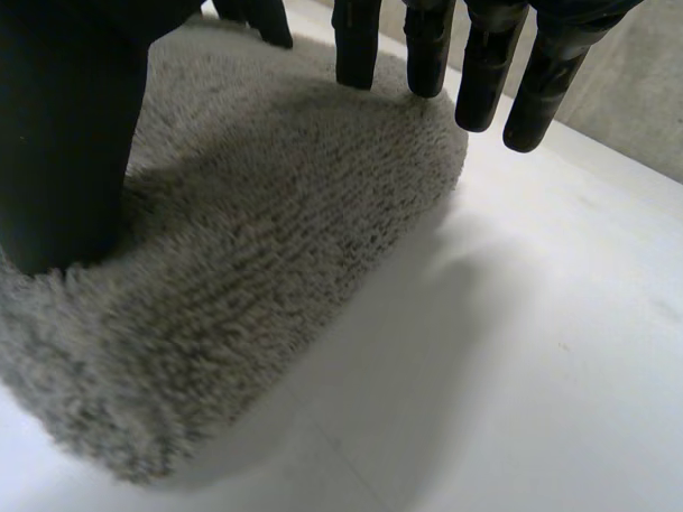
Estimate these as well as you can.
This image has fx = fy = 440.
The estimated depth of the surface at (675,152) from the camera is 48.4 cm.
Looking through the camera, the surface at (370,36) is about 29.6 cm away.
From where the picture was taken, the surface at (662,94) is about 48.0 cm away.
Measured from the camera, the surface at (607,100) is 51.6 cm away.
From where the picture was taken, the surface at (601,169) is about 44.5 cm away.
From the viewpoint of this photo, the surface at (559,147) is 46.5 cm away.
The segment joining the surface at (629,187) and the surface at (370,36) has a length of 30.5 cm.
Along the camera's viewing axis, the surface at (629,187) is 42.9 cm out.
